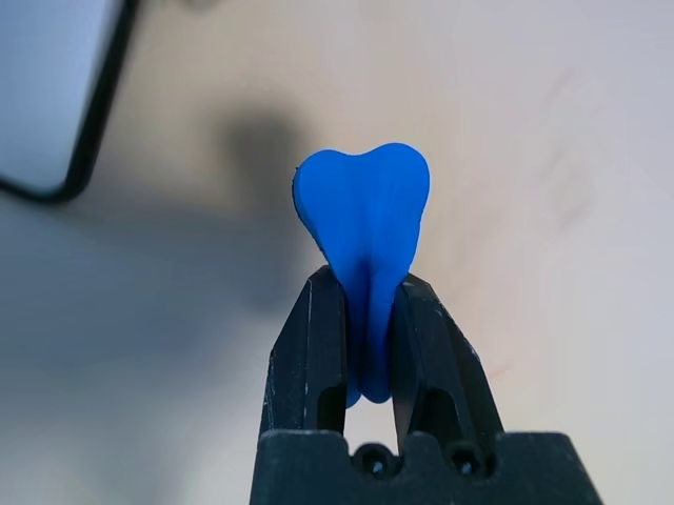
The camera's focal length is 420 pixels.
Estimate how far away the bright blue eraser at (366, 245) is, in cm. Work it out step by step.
Actual size: about 6.5 cm
Edge pixels: (358, 155), (382, 401)
Size in pixels = sqrt((382 - 358)^2 + (401 - 155)^2) = 247 px
Depth = focal length * actual size / size in pixels = 420 * 6.5 / 247 = 11.1 cm
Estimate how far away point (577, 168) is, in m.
0.179
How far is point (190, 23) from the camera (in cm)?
12.9
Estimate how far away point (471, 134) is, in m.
0.161
